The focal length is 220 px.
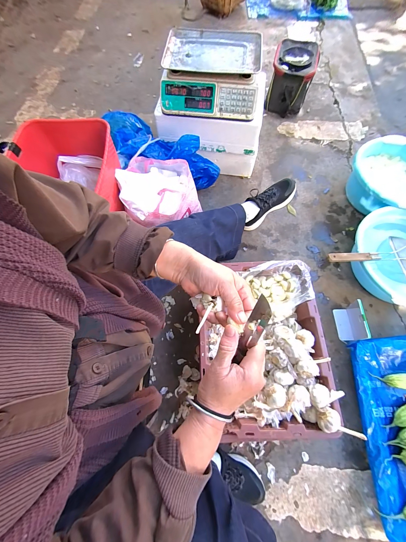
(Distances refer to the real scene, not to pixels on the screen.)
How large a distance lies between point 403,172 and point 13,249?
1.279 meters

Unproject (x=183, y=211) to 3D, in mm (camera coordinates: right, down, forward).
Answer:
(-69, -206, 751)

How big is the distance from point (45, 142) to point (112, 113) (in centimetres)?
43.6

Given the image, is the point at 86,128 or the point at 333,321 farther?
the point at 333,321

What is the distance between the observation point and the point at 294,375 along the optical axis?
0.585m

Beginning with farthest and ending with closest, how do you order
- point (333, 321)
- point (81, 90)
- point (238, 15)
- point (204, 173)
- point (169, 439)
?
point (238, 15), point (81, 90), point (204, 173), point (333, 321), point (169, 439)

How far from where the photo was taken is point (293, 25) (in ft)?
4.737

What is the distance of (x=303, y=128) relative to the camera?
1.120 m

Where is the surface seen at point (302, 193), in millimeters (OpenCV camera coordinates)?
(444, -344, 970)

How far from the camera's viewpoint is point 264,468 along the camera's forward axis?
0.625 metres

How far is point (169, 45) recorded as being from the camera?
0.733 m

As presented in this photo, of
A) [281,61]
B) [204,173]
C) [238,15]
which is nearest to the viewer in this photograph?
[204,173]

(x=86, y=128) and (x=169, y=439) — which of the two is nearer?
(x=169, y=439)

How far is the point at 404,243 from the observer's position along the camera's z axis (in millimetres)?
770

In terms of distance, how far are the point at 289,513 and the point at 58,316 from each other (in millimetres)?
823

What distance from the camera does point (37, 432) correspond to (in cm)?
15.2

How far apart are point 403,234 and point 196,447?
105.0 cm

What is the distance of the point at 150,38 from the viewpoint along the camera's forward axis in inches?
57.45

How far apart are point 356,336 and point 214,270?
0.708 metres

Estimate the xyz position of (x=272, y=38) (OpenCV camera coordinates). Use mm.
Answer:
(451, -1507, 1409)

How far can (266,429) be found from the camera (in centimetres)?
53.3

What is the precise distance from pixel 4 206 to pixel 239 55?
36.25 inches

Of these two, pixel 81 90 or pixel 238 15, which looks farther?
pixel 238 15
